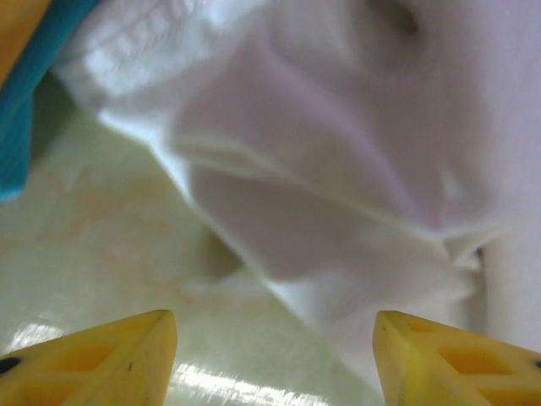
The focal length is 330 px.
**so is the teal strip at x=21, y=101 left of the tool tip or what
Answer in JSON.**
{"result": true}

